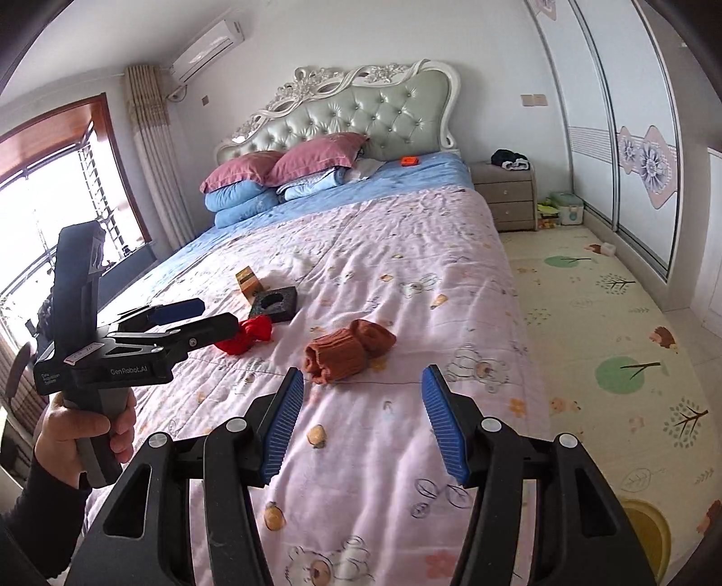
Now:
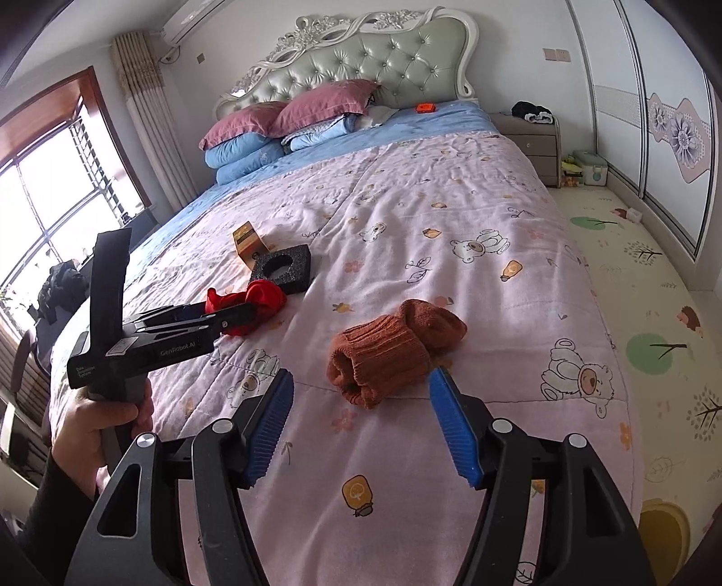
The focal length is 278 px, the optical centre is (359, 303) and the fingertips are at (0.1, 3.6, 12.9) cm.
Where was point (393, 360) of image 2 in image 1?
[341, 351]
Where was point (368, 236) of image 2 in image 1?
[341, 281]
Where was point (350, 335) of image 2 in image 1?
[317, 340]
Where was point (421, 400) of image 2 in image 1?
[362, 383]
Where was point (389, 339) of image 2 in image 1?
[340, 340]
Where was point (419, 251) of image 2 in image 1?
[376, 291]
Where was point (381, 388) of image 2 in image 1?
[333, 369]
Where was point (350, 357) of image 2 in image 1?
[315, 349]
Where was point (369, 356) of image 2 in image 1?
[326, 349]
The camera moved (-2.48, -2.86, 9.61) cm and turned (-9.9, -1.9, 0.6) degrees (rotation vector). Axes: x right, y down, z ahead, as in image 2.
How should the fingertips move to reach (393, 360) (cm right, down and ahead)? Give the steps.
In image 1: (341, 351)
Lens distortion: small
With the camera's turn undone = (341, 351) rotated by (9.9, 1.9, -0.6) degrees = (351, 303)
Disparity in y = 303 - 360 = -57 px
Pixels from centre = 303 - 303 = 0 px
Depth = (focal length * move down - pixels from centre * move ahead) / disparity = (278 * (-2.86) - 0 * 9.61) / (-57) = (-795.08 - 0) / (-57) = -795.08 / (-57) = 13.9 cm
Right of the camera = (x - centre x) * depth / focal length = (393 - 359) * 13.9 / 278 = 1.7 cm
Down from the camera = (y - centre y) * depth / focal length = (360 - 303) * 13.9 / 278 = 2.9 cm
From the fingertips = (right, down, depth) - fingertips = (1.7, 2.9, 13.9) - (0.1, 3.6, 12.9) = (1.6, -0.7, 1.0) cm
Between the fingers? maybe
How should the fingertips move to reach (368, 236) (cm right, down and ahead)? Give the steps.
In image 1: (341, 281)
Lens distortion: small
With the camera's turn undone = (341, 281) rotated by (9.9, 1.9, -0.6) degrees = (349, 232)
Disparity in x = 349 - 368 = -19 px
Pixels from centre = 349 - 359 = -10 px
Depth = (focal length * move right - pixels from centre * move ahead) / disparity = (278 * (-2.48) - (-10) * 9.61) / (-19) = (-689.44 - (-96.1)) / (-19) = -593.34 / (-19) = 31.2 cm
Right of the camera = (x - centre x) * depth / focal length = (368 - 359) * 31.2 / 278 = 1.0 cm
Down from the camera = (y - centre y) * depth / focal length = (236 - 303) * 31.2 / 278 = -7.5 cm
From the fingertips = (right, down, depth) - fingertips = (1.0, -7.5, 31.2) - (0.1, 3.6, 12.9) = (0.9, -11.1, 18.3) cm
Between the fingers? no
